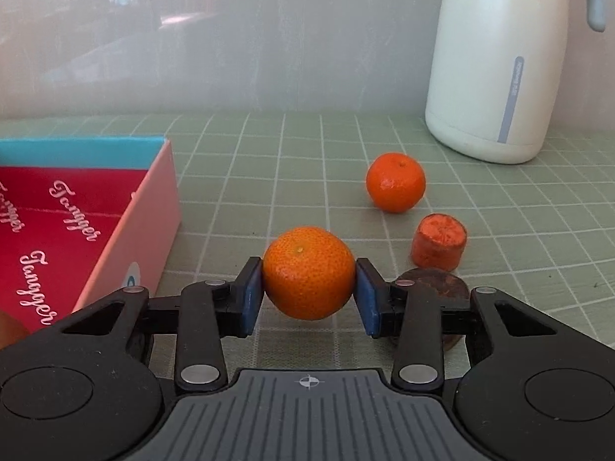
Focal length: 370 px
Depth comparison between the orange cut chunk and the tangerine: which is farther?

the orange cut chunk

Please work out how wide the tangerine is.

3.2 centimetres

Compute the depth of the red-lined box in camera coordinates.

16.4 centimetres

